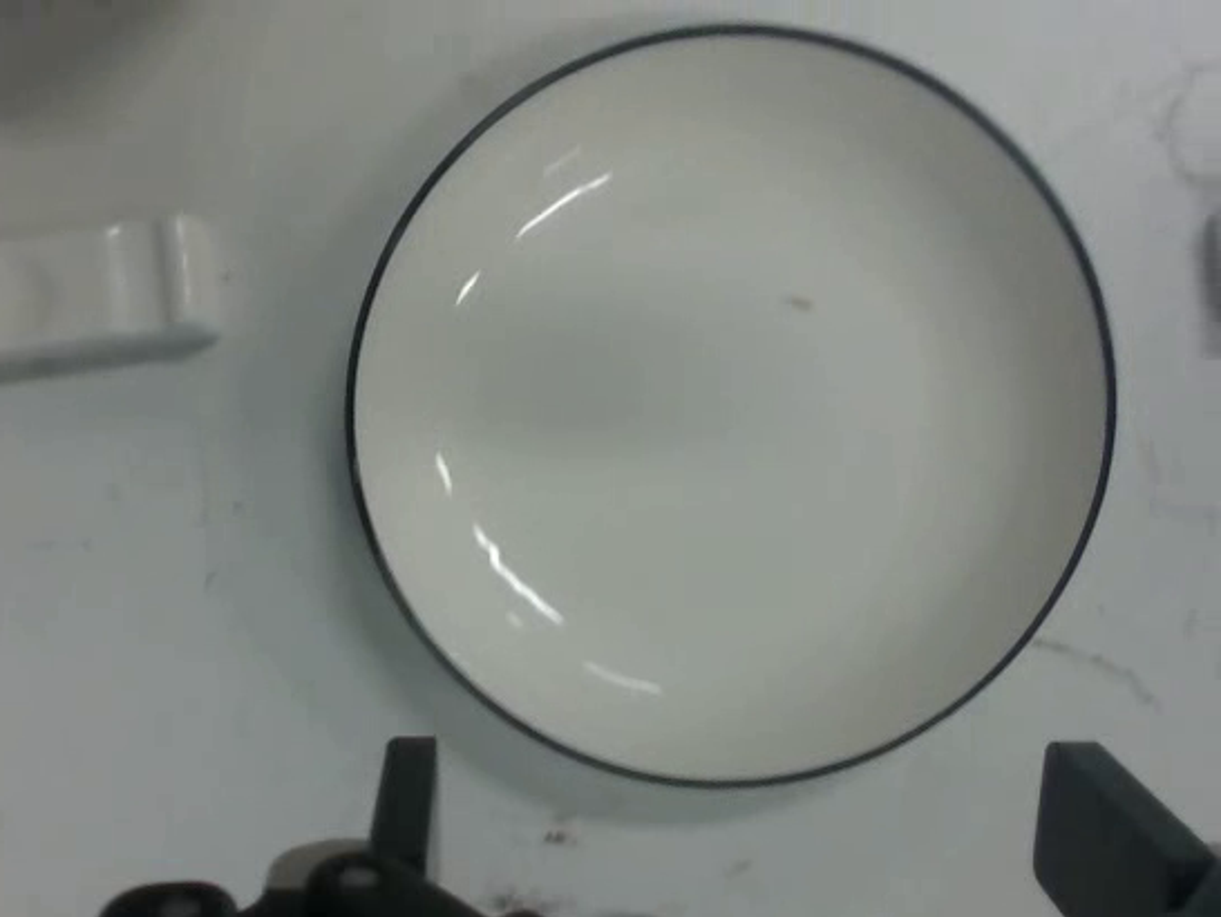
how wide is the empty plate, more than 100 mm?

Yes

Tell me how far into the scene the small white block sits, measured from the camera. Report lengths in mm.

358 mm

